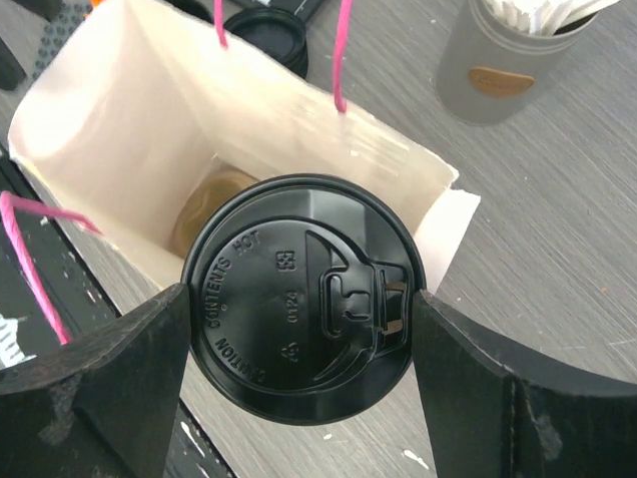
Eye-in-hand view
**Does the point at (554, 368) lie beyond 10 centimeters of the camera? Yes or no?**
no

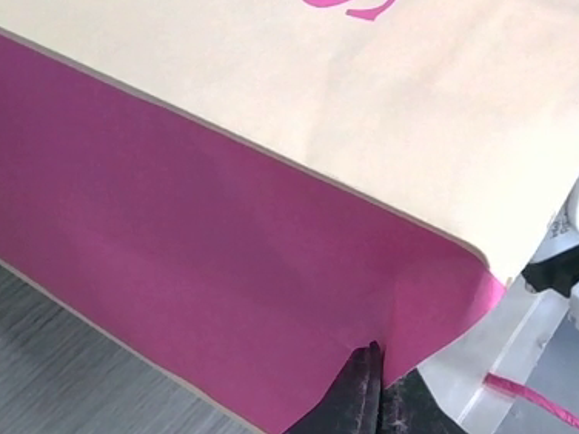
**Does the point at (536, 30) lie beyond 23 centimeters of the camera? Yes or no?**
no

